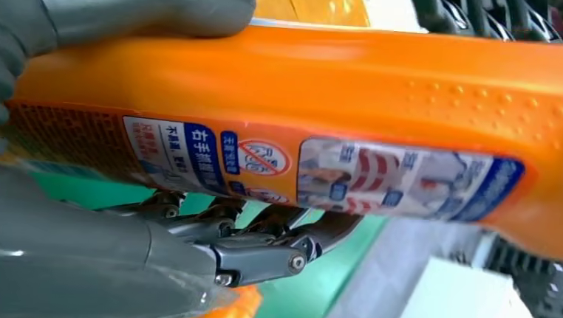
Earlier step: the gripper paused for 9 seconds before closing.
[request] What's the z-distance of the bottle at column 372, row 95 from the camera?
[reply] Its depth is about 10.1 cm.
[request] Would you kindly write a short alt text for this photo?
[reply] Dark grey robotic fingers around an orange plastic container with printed labels, above a green surface.
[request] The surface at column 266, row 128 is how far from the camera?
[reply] The depth is 10.7 cm.
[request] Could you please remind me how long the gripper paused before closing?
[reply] 9 seconds.
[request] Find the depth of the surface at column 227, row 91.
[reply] About 10.7 cm.
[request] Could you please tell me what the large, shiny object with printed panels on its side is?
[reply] It appears to be an orange plastic bottle with printed labels.
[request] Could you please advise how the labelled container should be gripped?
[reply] Firmly but gently, without squeezing it.
